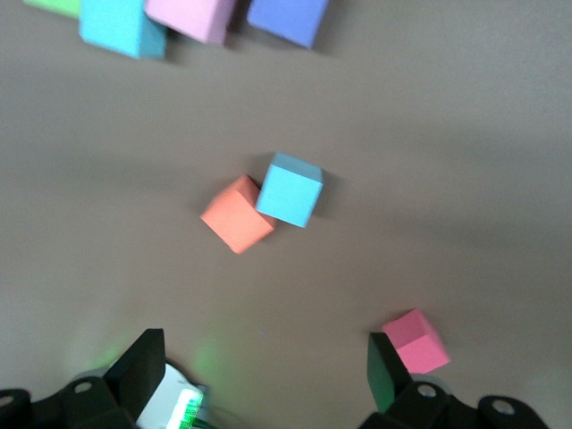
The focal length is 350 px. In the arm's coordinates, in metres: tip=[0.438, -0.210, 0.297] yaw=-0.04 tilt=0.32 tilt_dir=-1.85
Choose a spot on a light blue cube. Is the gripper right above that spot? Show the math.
Light blue cube: pixel (290, 189)
Where the gripper would land: (296, 189)
Error right in the image ≈ -0.005 m
Error up in the image ≈ 0.001 m
Image right, in the arm's axes = (cos(yaw), sin(yaw)) = (cos(-0.04), sin(-0.04)) = (0.999, -0.040)
Image up, in the arm's axes = (-sin(yaw), cos(yaw)) = (0.040, 0.999)
Move = error right × image right + error up × image up = -0.005 × (0.999, -0.040) + 0.001 × (0.040, 0.999) = (-0.005, 0.001) m
Goal = tip + move = (0.438, -0.210) + (-0.005, 0.001) = (0.433, -0.209) m
Length of the move = √((-0.005)² + 0.001²) = 0.005 m
Lined up (within 0.02 m)? 0.005 < 0.02, so yes
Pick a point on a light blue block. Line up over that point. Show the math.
Light blue block: pixel (118, 26)
Where the gripper would land: (296, 189)
Error right in the image ≈ -0.171 m
Error up in the image ≈ 0.167 m
Image right, in the arm's axes = (cos(yaw), sin(yaw)) = (cos(-0.04), sin(-0.04)) = (0.999, -0.040)
Image up, in the arm's axes = (-sin(yaw), cos(yaw)) = (0.040, 0.999)
Move = error right × image right + error up × image up = -0.171 × (0.999, -0.040) + 0.167 × (0.040, 0.999) = (-0.164, 0.174) m
Goal = tip + move = (0.438, -0.210) + (-0.164, 0.174) = (0.274, -0.036) m
Length of the move = √((-0.164)² + 0.174²) = 0.239 m
Already lined up (within 0.02 m)? 0.239 ≥ 0.02, so no
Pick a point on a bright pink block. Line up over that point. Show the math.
Bright pink block: pixel (416, 340)
Where the gripper would land: (296, 189)
Error right in the image ≈ 0.161 m
Error up in the image ≈ -0.213 m
Image right, in the arm's axes = (cos(yaw), sin(yaw)) = (cos(-0.04), sin(-0.04)) = (0.999, -0.040)
Image up, in the arm's axes = (-sin(yaw), cos(yaw)) = (0.040, 0.999)
Move = error right × image right + error up × image up = 0.161 × (0.999, -0.040) + (-0.213) × (0.040, 0.999) = (0.152, -0.219) m
Goal = tip + move = (0.438, -0.210) + (0.152, -0.219) = (0.590, -0.429) m
Length of the move = √(0.152² + (-0.219)²) = 0.267 m
Already lined up (within 0.02 m)? 0.267 ≥ 0.02, so no
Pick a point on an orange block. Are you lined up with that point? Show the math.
Orange block: pixel (231, 214)
Where the gripper would land: (296, 189)
Error right in the image ≈ -0.076 m
Error up in the image ≈ -0.031 m
Image right, in the arm's axes = (cos(yaw), sin(yaw)) = (cos(-0.04), sin(-0.04)) = (0.999, -0.040)
Image up, in the arm's axes = (-sin(yaw), cos(yaw)) = (0.040, 0.999)
Move = error right × image right + error up × image up = -0.076 × (0.999, -0.040) + (-0.031) × (0.040, 0.999) = (-0.077, -0.028) m
Goal = tip + move = (0.438, -0.210) + (-0.077, -0.028) = (0.361, -0.238) m
Length of the move = √((-0.077)² + (-0.028)²) = 0.082 m
Lined up (within 0.02 m)? 0.082 ≥ 0.02, so no
